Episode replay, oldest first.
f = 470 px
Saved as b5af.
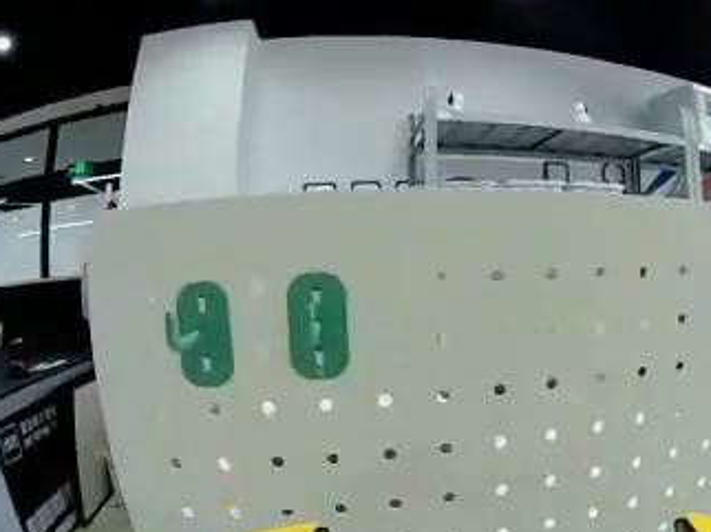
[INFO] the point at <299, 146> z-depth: 2.7 metres.
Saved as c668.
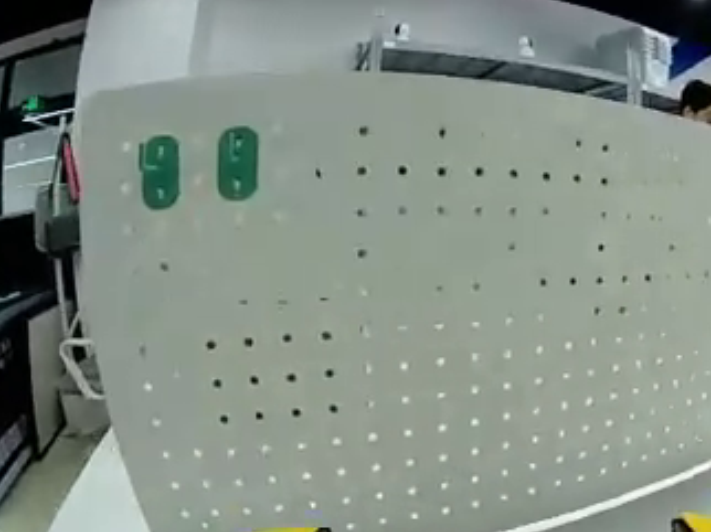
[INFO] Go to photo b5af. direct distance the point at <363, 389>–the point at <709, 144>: 2.9 metres.
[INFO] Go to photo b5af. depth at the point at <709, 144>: 2.1 metres.
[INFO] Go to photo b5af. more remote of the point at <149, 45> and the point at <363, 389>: The point at <149, 45>.
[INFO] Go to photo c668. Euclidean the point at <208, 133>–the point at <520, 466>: 0.3 metres.
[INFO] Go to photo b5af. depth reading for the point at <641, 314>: 0.2 metres.
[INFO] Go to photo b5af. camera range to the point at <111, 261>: 0.2 metres.
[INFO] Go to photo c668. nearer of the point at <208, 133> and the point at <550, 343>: The point at <208, 133>.
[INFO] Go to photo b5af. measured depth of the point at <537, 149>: 2.5 metres.
